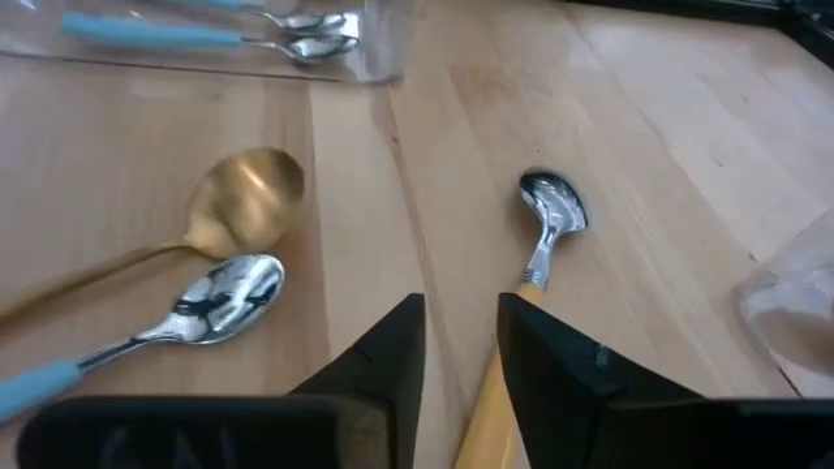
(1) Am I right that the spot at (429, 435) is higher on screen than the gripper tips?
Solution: No.
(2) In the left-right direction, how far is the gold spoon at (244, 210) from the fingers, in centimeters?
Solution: Just about 7.9 cm to the left.
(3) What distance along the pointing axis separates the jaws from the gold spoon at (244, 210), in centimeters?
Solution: 6.1 cm along the approach axis.
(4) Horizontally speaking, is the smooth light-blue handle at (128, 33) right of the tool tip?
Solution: No
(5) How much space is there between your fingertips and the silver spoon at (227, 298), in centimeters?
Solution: Distance is 9.2 cm.
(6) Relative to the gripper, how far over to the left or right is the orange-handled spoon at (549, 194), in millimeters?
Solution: Probably 57 mm to the right.
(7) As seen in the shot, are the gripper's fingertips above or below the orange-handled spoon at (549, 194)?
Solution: In the shot, the gripper's fingertips are below the orange-handled spoon at (549, 194).
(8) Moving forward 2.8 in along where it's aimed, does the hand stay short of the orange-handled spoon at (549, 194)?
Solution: Yes
